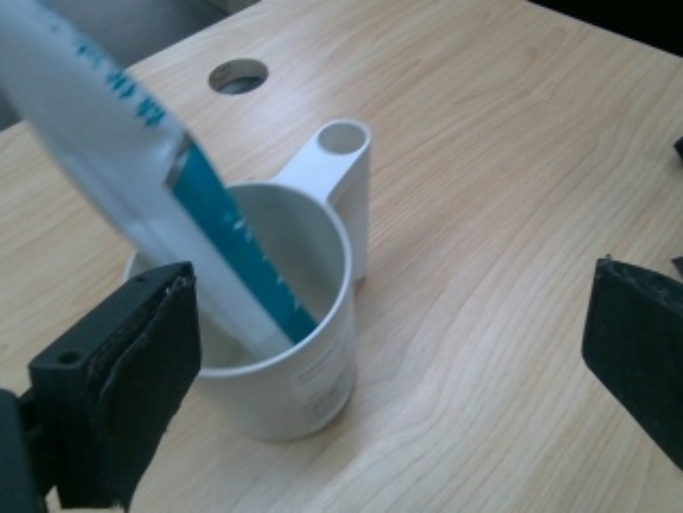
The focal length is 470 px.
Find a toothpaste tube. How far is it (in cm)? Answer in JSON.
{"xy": [129, 154], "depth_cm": 12.7}
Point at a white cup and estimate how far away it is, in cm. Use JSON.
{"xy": [282, 394], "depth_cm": 15.5}
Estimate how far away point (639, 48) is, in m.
0.37
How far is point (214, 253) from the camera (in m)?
0.15
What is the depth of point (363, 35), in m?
0.40
